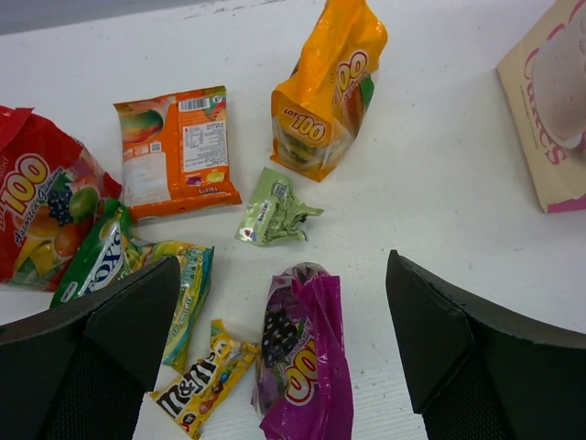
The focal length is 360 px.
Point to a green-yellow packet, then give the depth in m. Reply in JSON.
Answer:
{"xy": [111, 261], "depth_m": 0.368}

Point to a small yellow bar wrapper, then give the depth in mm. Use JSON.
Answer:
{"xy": [202, 386], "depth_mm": 334}

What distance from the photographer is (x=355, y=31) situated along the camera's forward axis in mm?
316

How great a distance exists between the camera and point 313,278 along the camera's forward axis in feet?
0.81

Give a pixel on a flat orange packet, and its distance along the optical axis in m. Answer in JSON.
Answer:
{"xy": [179, 151], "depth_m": 0.398}

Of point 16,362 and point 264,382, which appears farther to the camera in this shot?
point 264,382

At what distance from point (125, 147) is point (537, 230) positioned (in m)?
0.49

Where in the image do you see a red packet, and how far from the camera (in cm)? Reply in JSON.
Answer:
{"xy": [37, 221], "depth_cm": 30.4}

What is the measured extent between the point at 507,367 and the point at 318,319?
0.18 metres

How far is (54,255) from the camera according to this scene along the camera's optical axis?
12.90 inches

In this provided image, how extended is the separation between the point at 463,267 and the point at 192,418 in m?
0.33

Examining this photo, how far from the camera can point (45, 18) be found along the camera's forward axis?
19.17 inches

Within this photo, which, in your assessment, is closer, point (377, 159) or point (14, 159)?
point (14, 159)

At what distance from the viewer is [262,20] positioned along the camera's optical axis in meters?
0.49

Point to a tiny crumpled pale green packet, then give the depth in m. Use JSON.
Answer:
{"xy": [270, 211], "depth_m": 0.410}

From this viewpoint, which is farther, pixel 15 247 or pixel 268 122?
pixel 268 122

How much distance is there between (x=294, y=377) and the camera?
10.29 inches

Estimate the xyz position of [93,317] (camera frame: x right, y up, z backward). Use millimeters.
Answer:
(-51, -24, -88)

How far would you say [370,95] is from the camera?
38.1 centimetres

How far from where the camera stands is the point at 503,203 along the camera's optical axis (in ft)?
1.40

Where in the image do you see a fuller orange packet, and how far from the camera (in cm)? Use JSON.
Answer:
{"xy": [325, 102], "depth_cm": 29.7}

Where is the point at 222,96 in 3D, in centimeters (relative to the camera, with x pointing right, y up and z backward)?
(-9.1, 15.0, -42.3)

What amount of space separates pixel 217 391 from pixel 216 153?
24.5cm
